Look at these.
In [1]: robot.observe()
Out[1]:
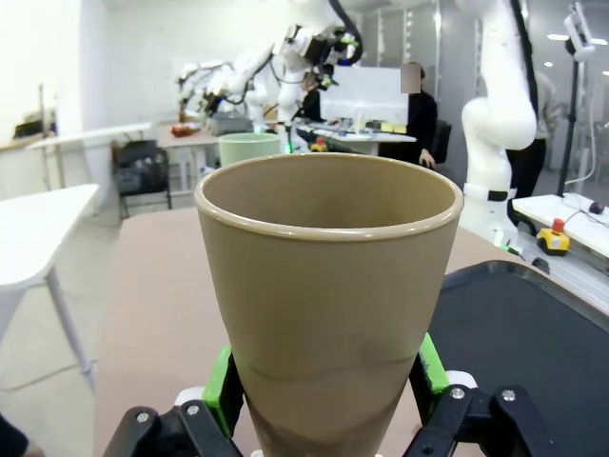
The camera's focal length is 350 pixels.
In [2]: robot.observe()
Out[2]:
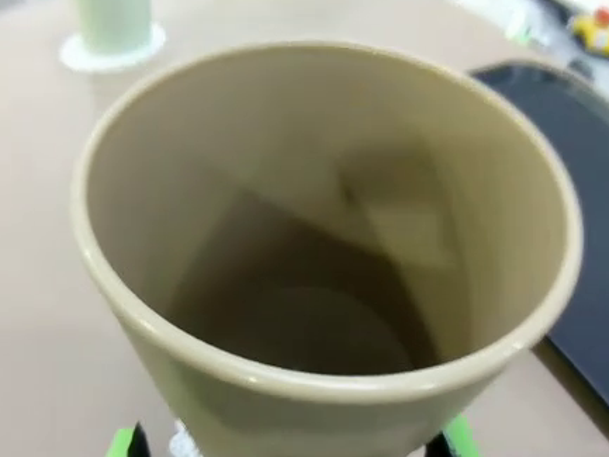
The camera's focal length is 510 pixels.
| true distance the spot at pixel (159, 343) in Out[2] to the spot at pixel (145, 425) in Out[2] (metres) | 0.16 |
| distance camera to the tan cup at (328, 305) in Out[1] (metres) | 0.07 |
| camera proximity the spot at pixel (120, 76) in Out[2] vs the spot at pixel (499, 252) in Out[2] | spot at pixel (499, 252) in Out[2] |
